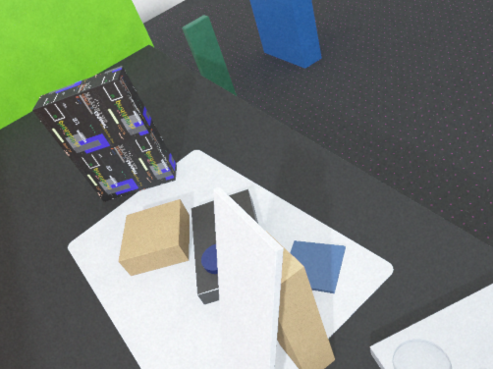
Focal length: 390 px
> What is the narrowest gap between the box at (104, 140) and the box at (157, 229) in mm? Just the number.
95
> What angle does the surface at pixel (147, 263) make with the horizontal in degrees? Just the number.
90
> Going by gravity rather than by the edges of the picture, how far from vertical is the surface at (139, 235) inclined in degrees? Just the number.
90
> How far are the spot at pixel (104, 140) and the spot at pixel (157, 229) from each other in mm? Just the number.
178
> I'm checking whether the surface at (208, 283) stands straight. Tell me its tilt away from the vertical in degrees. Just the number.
90
